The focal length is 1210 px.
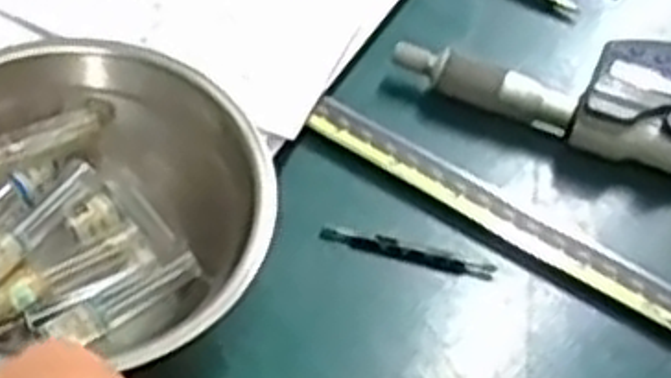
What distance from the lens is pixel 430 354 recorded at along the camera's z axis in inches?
16.16

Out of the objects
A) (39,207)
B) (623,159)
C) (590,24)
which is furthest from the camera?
(590,24)

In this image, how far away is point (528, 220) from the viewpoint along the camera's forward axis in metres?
0.436

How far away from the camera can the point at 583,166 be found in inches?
18.11

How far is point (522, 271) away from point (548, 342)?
27 mm

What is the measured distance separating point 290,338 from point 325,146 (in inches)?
3.16

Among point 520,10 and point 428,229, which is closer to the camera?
point 428,229

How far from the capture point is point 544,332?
41.8 cm

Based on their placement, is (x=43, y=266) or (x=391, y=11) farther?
(x=391, y=11)

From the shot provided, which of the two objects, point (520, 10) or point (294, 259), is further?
point (520, 10)

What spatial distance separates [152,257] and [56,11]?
0.107 m

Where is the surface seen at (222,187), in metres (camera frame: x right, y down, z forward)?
(-0.038, -0.001, 0.405)

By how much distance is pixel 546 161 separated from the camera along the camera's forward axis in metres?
0.463

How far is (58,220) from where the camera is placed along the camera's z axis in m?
0.408

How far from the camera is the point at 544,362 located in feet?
1.353

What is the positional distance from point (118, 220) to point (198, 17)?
0.093 m

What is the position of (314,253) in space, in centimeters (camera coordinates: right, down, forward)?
(-0.7, 2.3, 42.4)

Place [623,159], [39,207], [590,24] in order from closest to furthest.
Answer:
[39,207]
[623,159]
[590,24]

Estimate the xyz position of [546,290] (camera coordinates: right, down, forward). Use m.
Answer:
(0.073, 0.035, 0.426)

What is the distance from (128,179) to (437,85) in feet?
0.405

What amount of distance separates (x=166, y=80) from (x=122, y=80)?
16mm

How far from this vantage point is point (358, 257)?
0.427 meters

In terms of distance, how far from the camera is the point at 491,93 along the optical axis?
45.9cm
